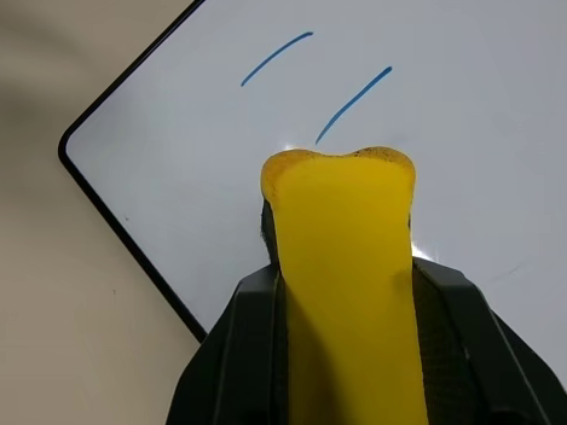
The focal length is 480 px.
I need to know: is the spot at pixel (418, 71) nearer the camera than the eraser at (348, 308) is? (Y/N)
N

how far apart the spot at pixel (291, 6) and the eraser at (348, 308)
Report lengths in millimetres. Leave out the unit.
172

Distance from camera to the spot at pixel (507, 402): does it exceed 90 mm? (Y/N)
N

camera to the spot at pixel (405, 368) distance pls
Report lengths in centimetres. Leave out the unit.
9.0

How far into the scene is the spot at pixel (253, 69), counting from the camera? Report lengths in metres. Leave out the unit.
0.217

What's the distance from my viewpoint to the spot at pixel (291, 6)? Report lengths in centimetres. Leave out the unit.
22.2

